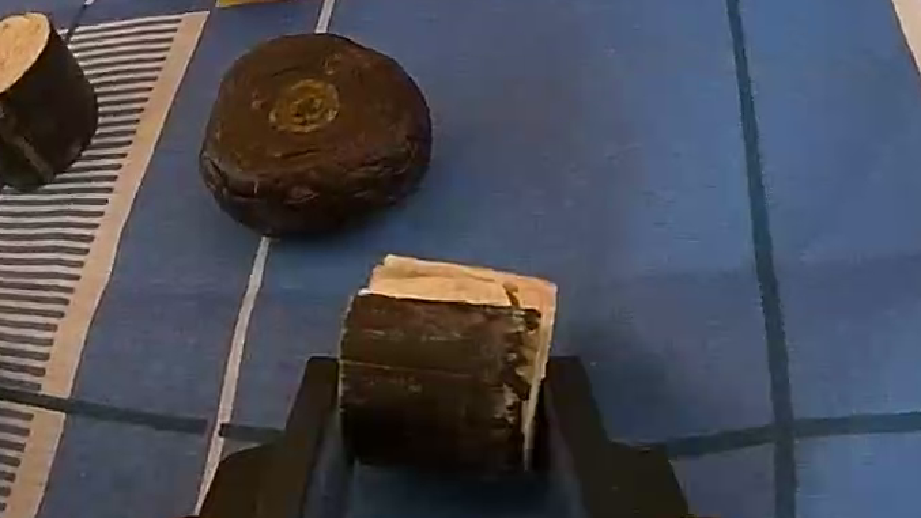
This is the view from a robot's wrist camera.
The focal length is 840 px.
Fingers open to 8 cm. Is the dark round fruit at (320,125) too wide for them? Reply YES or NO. NO.
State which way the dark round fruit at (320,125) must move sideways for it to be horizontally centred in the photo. right
